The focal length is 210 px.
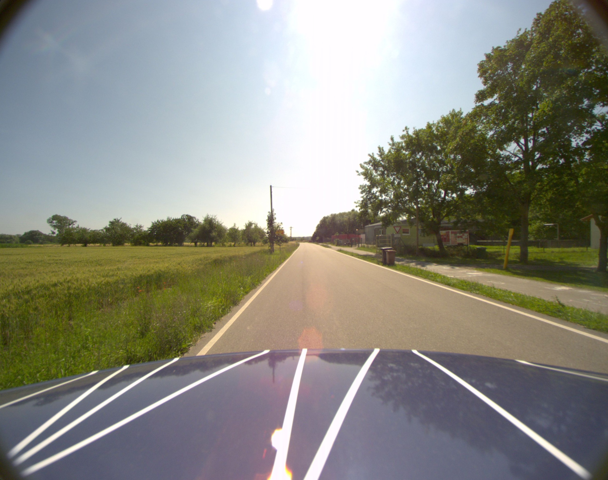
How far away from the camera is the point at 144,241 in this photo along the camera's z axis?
57.6 meters

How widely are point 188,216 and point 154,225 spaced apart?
868 centimetres

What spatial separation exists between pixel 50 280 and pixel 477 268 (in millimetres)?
17702

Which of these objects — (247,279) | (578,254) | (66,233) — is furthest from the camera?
(66,233)

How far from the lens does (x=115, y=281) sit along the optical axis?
635cm

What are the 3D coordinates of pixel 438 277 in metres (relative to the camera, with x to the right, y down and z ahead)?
(5.24, 1.39, 8.40)

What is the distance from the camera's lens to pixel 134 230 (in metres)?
59.4

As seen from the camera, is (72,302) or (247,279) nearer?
(72,302)

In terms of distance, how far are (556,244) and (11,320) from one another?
42.4 metres

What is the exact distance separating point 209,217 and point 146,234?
57.2 feet

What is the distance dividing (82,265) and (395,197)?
2826 cm

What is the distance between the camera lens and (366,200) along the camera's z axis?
77.3 feet

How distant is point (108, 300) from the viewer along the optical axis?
4.99 metres

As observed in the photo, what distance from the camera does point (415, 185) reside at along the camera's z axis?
19049 mm

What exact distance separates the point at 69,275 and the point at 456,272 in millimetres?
15878

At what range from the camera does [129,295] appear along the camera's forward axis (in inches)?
213

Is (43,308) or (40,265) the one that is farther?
(40,265)

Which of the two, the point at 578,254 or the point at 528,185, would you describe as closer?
the point at 528,185

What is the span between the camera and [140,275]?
7.11 m

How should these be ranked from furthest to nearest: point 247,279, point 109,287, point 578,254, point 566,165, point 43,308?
1. point 578,254
2. point 566,165
3. point 247,279
4. point 109,287
5. point 43,308

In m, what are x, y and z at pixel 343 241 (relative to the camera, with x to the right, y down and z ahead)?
(9.18, -0.11, 51.60)

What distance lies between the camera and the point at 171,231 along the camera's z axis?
54.7 metres

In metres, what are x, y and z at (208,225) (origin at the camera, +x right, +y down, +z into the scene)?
(-23.46, -4.13, 51.64)
